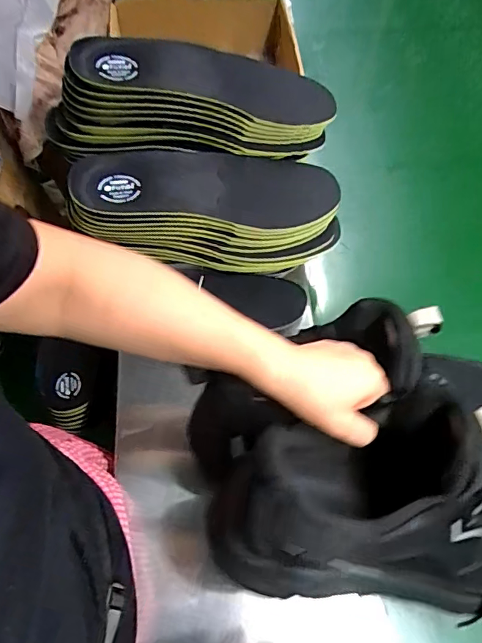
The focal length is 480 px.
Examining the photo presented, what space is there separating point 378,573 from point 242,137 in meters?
0.449

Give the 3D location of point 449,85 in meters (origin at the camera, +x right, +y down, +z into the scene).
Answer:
(0.324, -0.367, 0.745)

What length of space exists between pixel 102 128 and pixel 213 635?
0.621 metres

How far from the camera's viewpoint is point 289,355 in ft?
1.164

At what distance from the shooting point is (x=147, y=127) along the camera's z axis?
518mm

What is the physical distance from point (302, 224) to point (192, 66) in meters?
0.215

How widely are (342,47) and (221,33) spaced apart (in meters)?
0.353

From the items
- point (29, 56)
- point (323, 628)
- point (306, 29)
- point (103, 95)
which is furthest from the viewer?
point (306, 29)

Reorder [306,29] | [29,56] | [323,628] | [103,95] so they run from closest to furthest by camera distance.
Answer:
[103,95]
[323,628]
[29,56]
[306,29]

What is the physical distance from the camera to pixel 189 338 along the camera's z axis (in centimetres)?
34.9

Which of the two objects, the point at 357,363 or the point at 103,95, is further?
the point at 103,95

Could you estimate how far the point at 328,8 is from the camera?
93.6cm

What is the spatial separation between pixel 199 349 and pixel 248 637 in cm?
44.7

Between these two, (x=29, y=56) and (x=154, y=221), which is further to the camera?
(x=29, y=56)

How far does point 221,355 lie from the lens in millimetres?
353

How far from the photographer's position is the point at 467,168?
2.346ft

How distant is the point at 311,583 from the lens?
35.5 cm

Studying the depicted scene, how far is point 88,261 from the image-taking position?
335mm

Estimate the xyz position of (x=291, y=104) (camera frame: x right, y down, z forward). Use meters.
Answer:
(0.058, -0.247, 0.546)

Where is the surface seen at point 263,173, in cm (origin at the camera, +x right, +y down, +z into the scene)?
(2.6, -17.3, 55.9)

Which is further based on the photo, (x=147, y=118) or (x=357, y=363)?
(x=147, y=118)

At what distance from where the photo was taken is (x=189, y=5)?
725mm

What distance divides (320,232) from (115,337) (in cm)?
29.7
